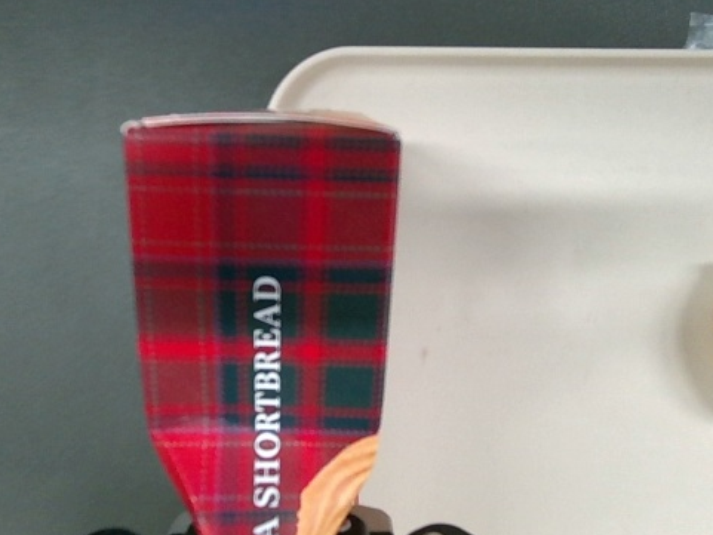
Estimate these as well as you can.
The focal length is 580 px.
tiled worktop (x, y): Tiled worktop not visible
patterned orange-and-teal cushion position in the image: No patterned orange-and-teal cushion visible
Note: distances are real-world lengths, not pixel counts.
spatial distance point [150, 100] to point [202, 426]: 17.5 centimetres
pixel of the red cookie box: [267, 357]
